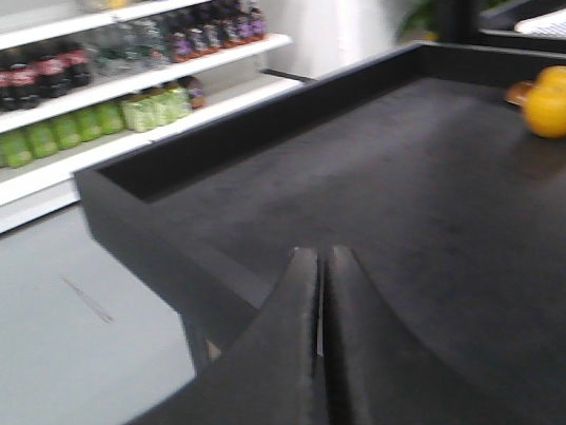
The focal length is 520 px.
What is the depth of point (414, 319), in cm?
47.0
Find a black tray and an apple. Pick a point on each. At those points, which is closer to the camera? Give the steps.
Black tray: pixel (506, 240), depth ≈ 55.9 cm
Apple: pixel (555, 110), depth ≈ 73.5 cm
Compare the depths: 55.9 < 73.5
Closer to the camera: black tray
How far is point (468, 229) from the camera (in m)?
0.586
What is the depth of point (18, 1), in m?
2.343
